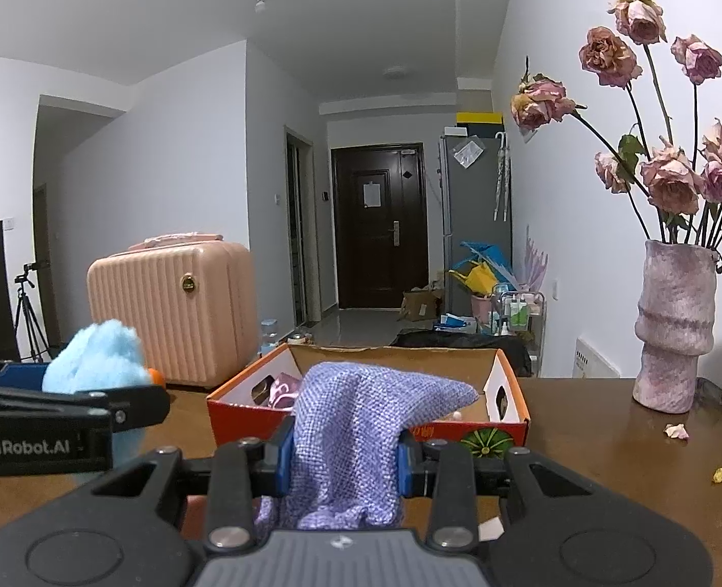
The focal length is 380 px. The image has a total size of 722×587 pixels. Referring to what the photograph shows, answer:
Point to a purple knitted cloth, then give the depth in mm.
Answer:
(358, 427), 116 mm

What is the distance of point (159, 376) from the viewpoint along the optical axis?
20.72 inches

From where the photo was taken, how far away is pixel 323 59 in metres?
3.17

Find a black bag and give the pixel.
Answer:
[465, 341]

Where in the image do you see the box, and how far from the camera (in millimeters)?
(245,412), 356 millimeters

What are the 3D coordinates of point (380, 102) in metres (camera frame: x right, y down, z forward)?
(0.259, -2.350, 4.245)

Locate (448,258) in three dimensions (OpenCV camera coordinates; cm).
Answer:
(69.8, -28.4, 298.6)

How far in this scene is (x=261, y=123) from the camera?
115.34 inches

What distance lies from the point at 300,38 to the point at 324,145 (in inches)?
77.16

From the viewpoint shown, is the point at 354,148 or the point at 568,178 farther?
the point at 354,148

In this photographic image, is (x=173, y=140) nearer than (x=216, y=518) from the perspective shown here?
No

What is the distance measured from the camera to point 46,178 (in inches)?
124.40

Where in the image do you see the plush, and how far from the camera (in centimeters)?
[97,361], 14.8 centimeters

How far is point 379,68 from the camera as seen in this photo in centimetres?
344.4

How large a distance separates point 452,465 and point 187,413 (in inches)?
19.80

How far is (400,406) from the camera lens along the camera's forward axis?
118 millimetres

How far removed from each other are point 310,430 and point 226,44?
3457 mm

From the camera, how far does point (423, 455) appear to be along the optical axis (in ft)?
0.33

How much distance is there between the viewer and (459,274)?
270.6 centimetres

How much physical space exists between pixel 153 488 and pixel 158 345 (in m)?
0.58

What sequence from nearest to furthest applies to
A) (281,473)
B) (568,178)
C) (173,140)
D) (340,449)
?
(281,473), (340,449), (568,178), (173,140)
